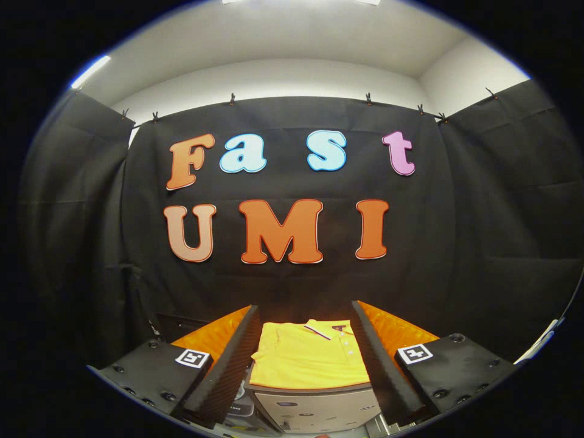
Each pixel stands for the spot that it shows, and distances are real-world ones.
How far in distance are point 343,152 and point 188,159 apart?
2.731ft

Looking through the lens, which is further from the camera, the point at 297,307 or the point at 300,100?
the point at 300,100

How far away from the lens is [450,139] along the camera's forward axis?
958mm

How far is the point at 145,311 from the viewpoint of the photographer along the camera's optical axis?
79.0 cm

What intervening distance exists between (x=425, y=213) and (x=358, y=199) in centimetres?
42.6

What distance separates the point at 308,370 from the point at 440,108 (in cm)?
213.8

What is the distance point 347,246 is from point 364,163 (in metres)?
0.493

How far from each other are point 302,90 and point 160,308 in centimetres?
183.0

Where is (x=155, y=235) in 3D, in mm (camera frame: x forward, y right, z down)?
(909, -754, 91)

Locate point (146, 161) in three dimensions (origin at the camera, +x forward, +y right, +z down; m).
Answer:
(0.924, -0.891, -0.409)

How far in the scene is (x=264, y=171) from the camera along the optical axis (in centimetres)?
94.5

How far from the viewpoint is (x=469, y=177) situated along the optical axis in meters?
0.843

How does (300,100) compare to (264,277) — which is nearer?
(264,277)

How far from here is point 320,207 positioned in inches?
36.21

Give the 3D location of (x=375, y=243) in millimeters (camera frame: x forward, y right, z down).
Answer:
(927, 413, 139)

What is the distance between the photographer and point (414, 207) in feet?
3.096

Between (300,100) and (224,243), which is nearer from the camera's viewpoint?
(224,243)

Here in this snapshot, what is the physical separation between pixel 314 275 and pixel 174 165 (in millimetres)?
1014

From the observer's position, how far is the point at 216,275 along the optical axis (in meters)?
0.908

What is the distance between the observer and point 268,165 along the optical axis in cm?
95.0

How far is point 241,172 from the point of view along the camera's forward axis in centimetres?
94.3
